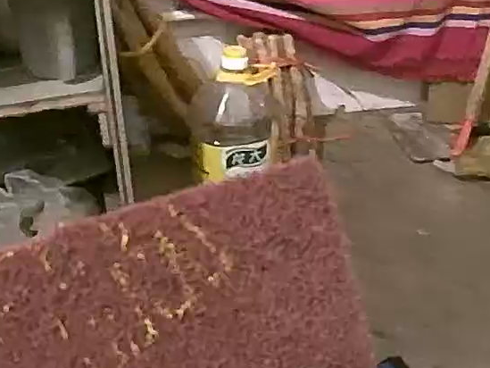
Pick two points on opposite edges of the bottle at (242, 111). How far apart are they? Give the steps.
Physical size ~ 16.0 cm
Opposite edges: (190, 115), (275, 110)
Size in pixels = sqrt((275 - 190)**2 + (115 - 110)**2) = 85 px
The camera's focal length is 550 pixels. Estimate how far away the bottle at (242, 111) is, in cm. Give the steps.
Distance from the camera = focal length * physical size / size in pixels = 550 * 16.0 / 85 = 103.5 cm
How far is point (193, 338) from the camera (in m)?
0.100
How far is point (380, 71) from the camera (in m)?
1.243
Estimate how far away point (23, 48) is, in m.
0.792
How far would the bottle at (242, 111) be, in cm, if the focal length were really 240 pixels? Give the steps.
Distance from the camera = focal length * physical size / size in pixels = 240 * 16.0 / 85 = 45.2 cm
